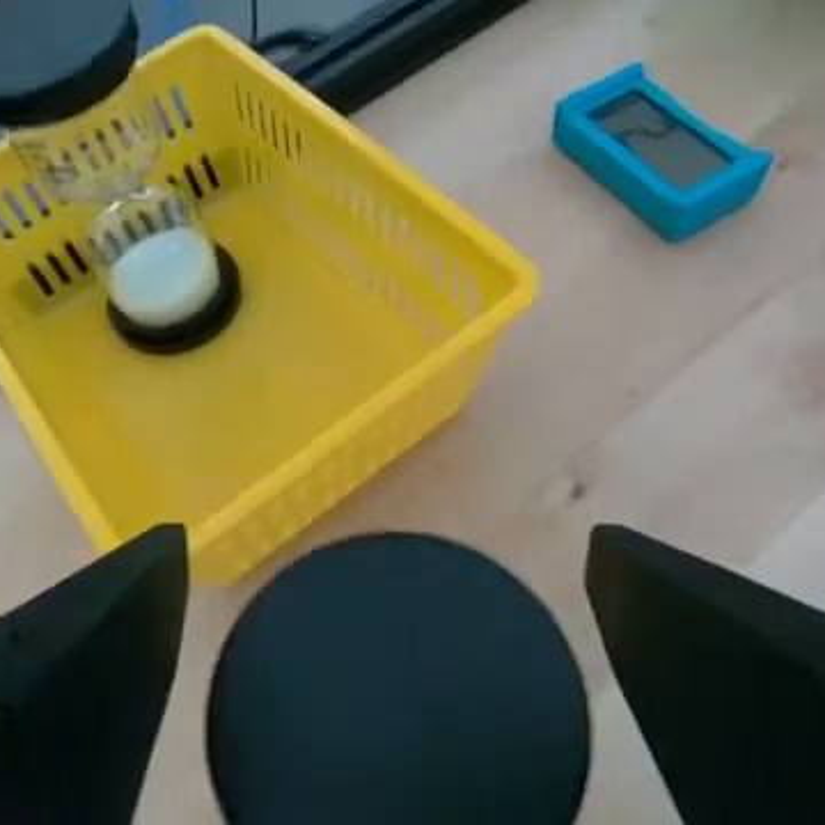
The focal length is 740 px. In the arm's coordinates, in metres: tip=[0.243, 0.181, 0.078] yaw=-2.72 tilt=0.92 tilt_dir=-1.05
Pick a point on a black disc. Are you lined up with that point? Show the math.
Black disc: pixel (390, 631)
Where the gripper would land, going straight down: (406, 674)
Error right in the picture ~ 0.000 m
Error up in the picture ~ -0.017 m (measured parallel to the ground, though from here the point appears above the landing spot)
Picture right, in the arm's axes = (cos(yaw), sin(yaw)) = (cos(-2.72), sin(-2.72)) = (-0.912, -0.409)
Picture up, in the arm's axes = (-sin(yaw), cos(yaw)) = (0.409, -0.912)
Move = error right * picture right + error up * picture up = 0.000 * (-0.912, -0.409) + (-0.017) * (0.409, -0.912) = (-0.007, 0.016) m
Goal = tip + move = (0.243, 0.181) + (-0.007, 0.016) = (0.236, 0.197) m
Distance to move = sqrt((-0.007)**2 + 0.016**2) = 0.017 m
Lined up (within 0.02 m)? 0.017 < 0.02, so yes
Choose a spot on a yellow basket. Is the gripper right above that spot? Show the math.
Yellow basket: pixel (223, 436)
Where the gripper would land, going straight down: (406, 674)
Error right in the picture ~ -0.049 m
Error up in the picture ~ 0.069 m
Picture right, in the arm's axes = (cos(yaw), sin(yaw)) = (cos(-2.72), sin(-2.72)) = (-0.912, -0.409)
Picture up, in the arm's axes = (-sin(yaw), cos(yaw)) = (0.409, -0.912)
Move = error right * picture right + error up * picture up = -0.049 * (-0.912, -0.409) + 0.069 * (0.409, -0.912) = (0.073, -0.043) m
Goal = tip + move = (0.243, 0.181) + (0.073, -0.043) = (0.316, 0.138) m
Distance to move = sqrt(0.073**2 + (-0.043)**2) = 0.085 m
Lined up (within 0.02 m)? 0.085 >= 0.02, so no
